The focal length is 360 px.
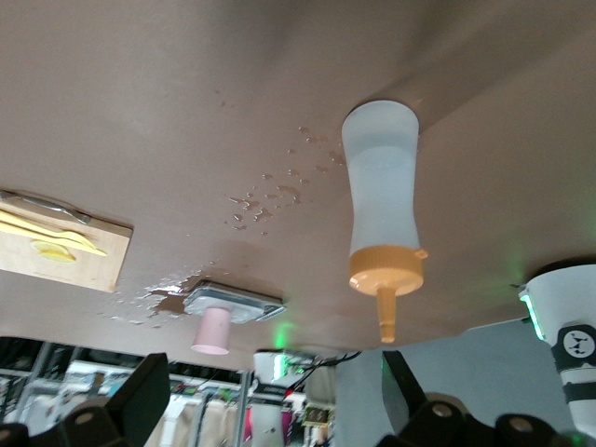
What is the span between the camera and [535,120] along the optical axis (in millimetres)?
321

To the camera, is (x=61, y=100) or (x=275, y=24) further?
(x=61, y=100)

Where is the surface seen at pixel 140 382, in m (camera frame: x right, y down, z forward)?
(-0.055, 0.054, 0.123)

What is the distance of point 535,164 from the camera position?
14.57 inches

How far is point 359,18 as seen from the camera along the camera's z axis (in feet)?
0.836

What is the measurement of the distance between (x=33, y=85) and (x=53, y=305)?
93.8 cm

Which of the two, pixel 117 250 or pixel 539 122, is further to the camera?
pixel 117 250

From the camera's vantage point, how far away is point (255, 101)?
328 millimetres

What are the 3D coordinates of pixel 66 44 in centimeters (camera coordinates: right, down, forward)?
(-19.1, -14.7, 29.1)

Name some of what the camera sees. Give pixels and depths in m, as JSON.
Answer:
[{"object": "sauce bottle", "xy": [382, 199], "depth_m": 0.285}, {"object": "pink cup", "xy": [215, 330], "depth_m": 0.731}]

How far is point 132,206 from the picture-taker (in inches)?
20.01

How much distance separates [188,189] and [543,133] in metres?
0.394

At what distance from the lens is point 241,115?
34.4 cm

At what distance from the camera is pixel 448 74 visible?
11.38 inches

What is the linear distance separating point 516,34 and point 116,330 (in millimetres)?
1389

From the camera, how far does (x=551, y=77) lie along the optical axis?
28.3 centimetres

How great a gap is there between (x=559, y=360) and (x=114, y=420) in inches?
24.05

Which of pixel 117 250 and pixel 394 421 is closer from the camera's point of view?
pixel 394 421
